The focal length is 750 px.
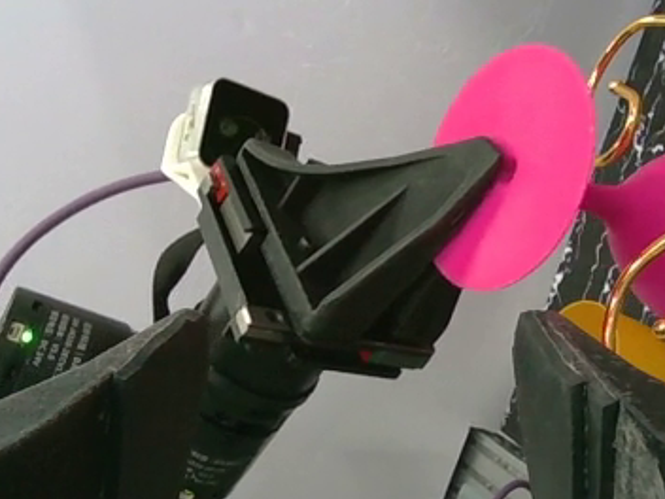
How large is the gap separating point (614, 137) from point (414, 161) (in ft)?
2.10

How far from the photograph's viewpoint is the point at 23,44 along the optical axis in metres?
0.69

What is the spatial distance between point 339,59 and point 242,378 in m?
0.54

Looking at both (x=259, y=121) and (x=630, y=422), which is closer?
(x=630, y=422)

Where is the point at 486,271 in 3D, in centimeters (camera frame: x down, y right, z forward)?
(0.6, 4.5, 21.3)

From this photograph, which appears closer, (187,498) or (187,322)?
(187,322)

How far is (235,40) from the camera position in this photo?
738 millimetres

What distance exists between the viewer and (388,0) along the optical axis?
2.536 ft

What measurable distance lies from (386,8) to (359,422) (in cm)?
44.6

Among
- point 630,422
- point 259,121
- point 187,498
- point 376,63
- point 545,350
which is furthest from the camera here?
point 376,63

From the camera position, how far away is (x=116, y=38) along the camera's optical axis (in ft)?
2.33

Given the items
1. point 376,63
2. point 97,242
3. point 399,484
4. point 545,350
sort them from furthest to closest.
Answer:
point 399,484 > point 376,63 > point 97,242 > point 545,350

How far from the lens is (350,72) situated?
771mm

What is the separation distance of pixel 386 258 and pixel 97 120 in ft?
1.81

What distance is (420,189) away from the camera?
23.9cm

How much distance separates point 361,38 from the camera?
0.77 m

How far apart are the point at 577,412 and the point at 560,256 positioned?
766mm

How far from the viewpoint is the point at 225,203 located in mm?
293

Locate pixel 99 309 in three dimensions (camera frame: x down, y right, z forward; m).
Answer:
(0.057, -0.222, 0.735)

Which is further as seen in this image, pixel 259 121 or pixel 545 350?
pixel 259 121

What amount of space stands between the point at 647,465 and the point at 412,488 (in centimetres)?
82.0

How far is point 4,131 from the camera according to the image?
2.285 ft

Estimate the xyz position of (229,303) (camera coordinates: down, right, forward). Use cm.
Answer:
(1.9, -3.5, 26.1)
